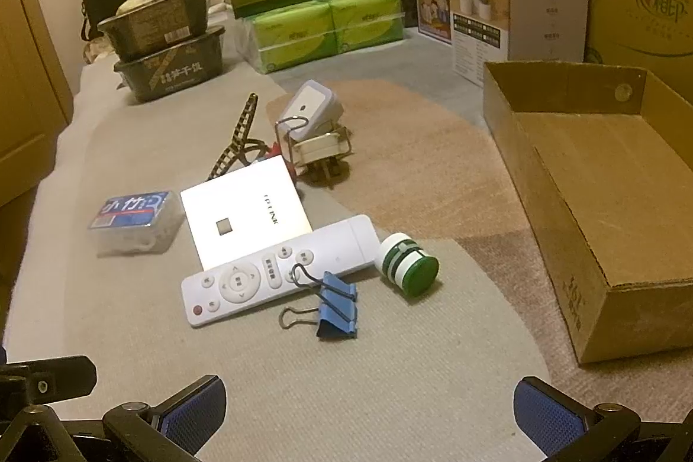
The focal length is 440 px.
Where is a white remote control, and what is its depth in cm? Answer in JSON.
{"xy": [254, 279], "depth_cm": 29.6}
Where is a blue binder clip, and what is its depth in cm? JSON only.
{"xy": [336, 312], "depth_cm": 27.3}
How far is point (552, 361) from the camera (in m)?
0.243
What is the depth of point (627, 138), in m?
0.407
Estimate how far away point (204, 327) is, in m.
0.290
